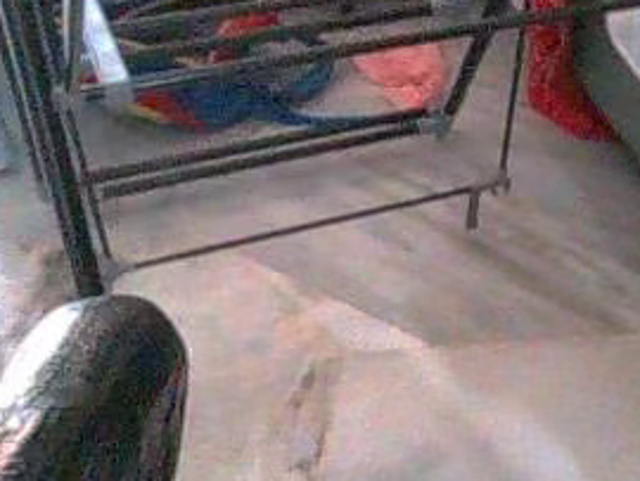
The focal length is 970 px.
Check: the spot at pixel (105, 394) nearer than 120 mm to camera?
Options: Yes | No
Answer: Yes
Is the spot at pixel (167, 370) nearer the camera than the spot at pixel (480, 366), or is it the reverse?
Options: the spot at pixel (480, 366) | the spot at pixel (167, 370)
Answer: the spot at pixel (167, 370)
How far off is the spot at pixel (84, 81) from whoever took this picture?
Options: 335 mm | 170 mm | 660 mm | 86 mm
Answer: 660 mm
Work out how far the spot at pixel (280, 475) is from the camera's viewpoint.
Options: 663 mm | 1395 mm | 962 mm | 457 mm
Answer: 962 mm
